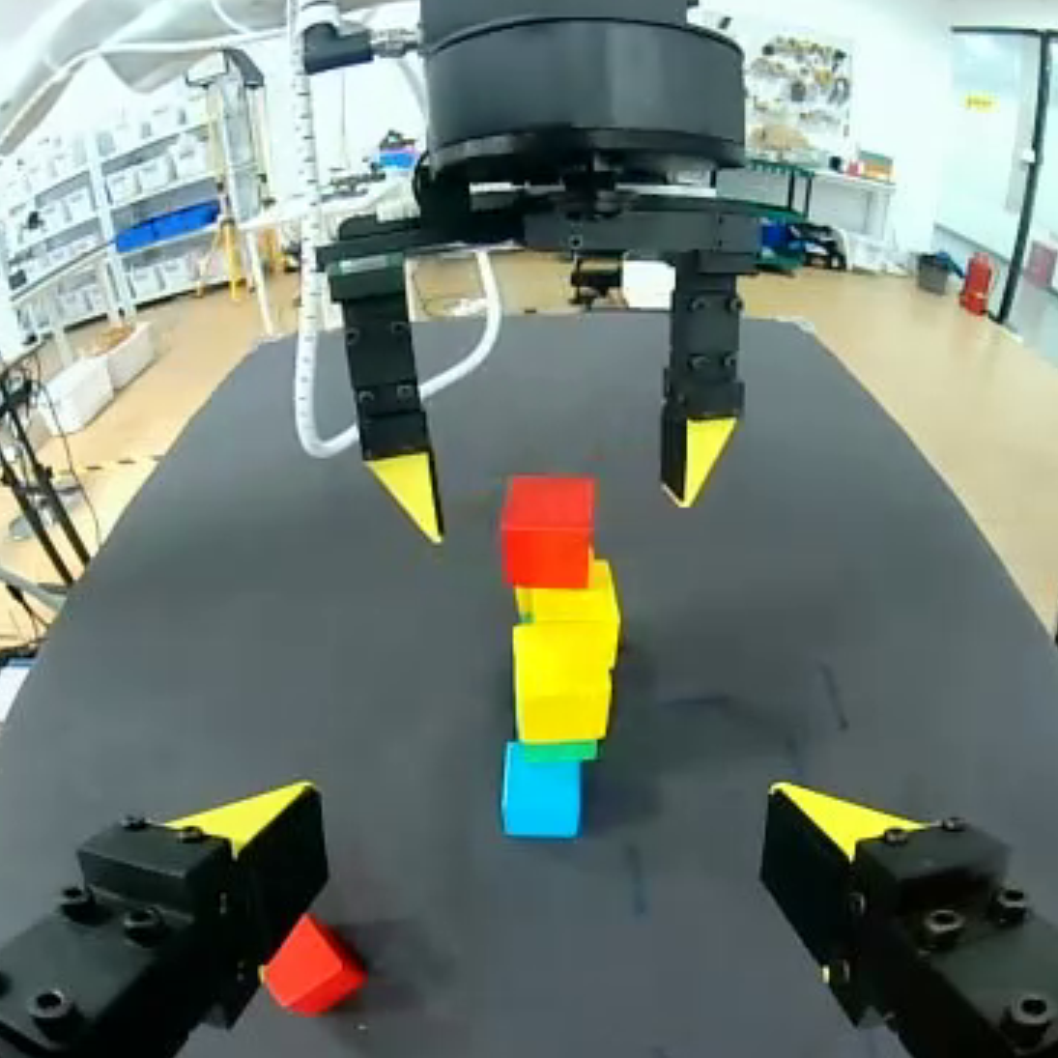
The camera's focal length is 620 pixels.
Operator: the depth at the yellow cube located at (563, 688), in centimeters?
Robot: Somewhere near 19 centimeters.
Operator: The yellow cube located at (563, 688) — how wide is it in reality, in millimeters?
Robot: I'd say 30 millimeters.
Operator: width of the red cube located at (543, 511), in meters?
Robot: Looks like 0.03 meters.
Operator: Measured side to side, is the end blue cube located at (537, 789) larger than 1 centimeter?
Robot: yes
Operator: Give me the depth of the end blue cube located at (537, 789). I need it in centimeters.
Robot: It's 23 centimeters away.
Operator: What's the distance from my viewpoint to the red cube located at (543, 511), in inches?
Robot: The camera is 8 inches from the red cube located at (543, 511).
